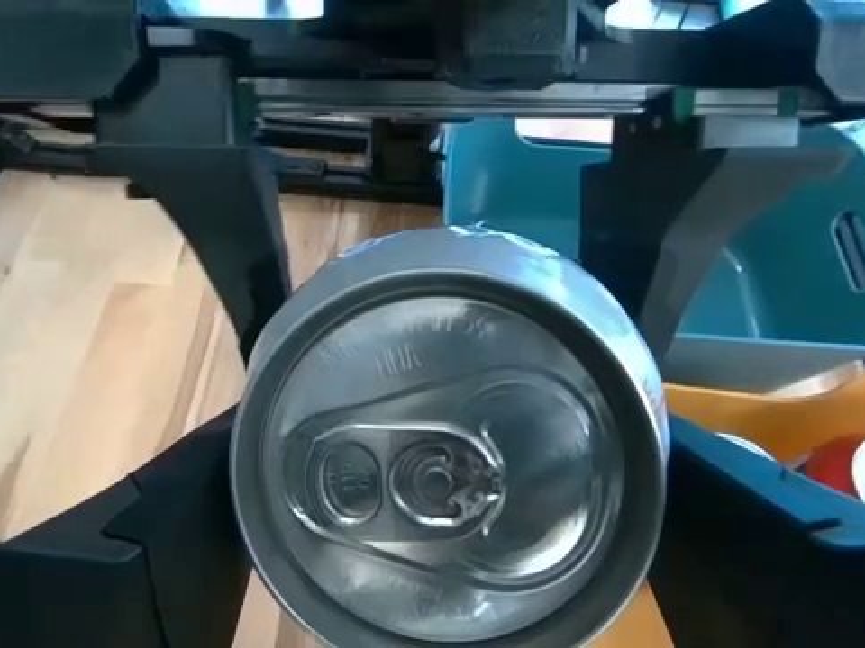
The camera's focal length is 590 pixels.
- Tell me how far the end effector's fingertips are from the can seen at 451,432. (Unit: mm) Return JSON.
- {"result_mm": 29}
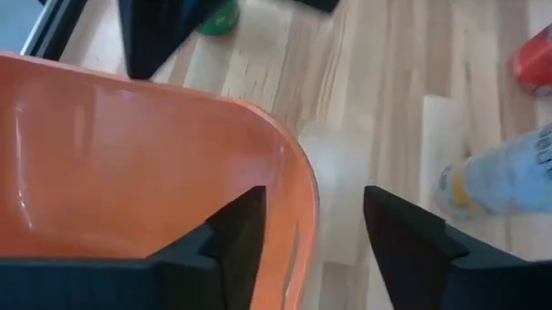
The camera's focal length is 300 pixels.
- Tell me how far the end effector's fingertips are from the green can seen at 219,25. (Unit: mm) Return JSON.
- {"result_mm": 282}
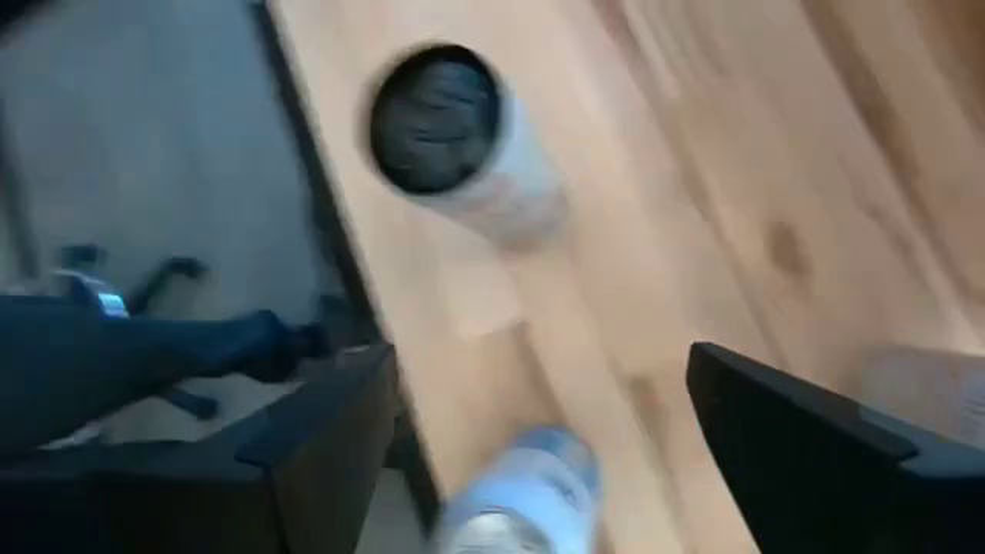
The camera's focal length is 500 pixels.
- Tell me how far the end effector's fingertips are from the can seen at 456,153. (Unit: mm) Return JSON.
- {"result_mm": 92}
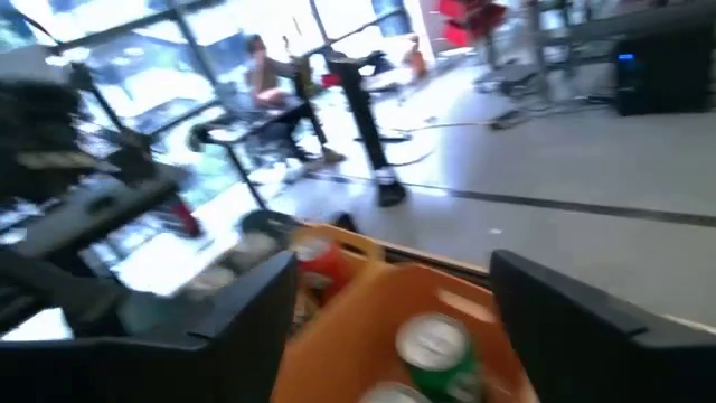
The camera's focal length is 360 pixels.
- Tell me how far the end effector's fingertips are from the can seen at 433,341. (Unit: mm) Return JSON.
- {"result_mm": 227}
